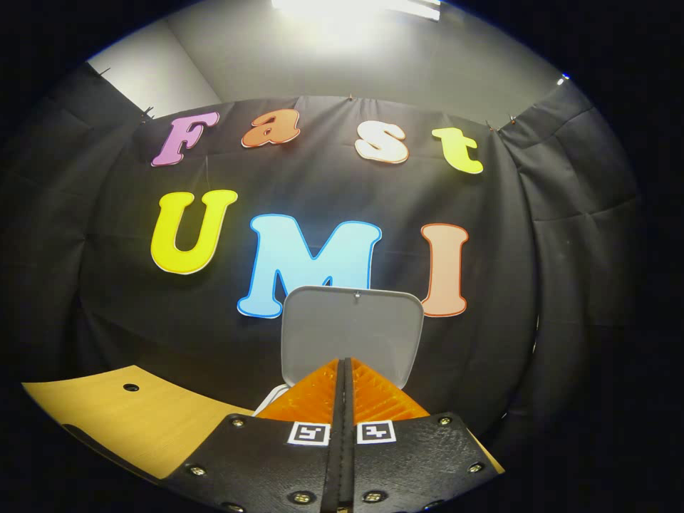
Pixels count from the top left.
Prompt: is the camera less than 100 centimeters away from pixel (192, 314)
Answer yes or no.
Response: yes

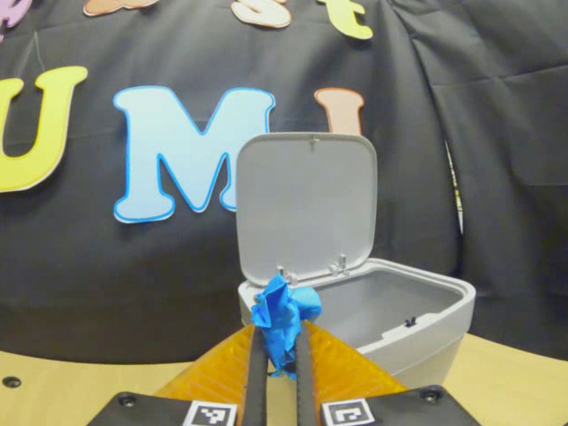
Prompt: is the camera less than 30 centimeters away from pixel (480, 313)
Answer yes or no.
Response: no

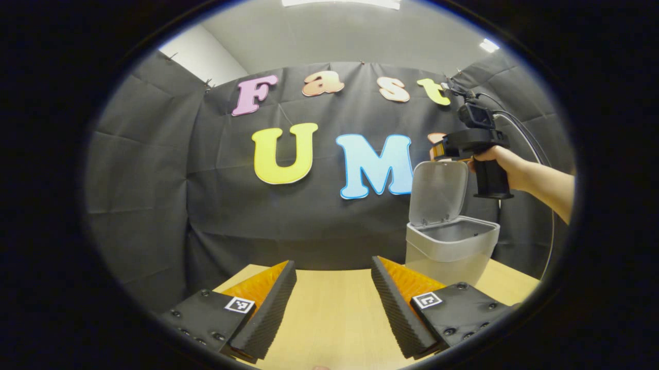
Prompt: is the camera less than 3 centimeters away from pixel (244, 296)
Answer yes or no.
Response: no

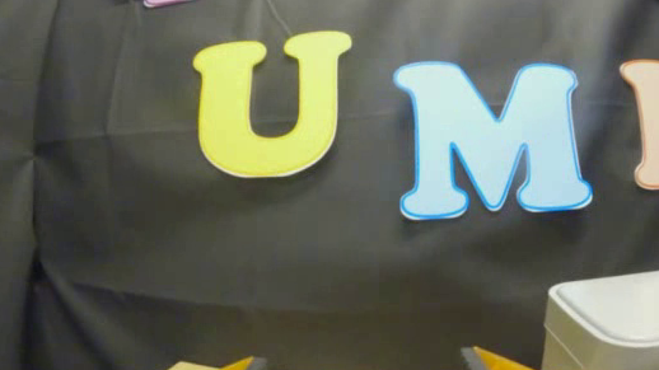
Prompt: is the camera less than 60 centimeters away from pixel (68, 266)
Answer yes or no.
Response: no

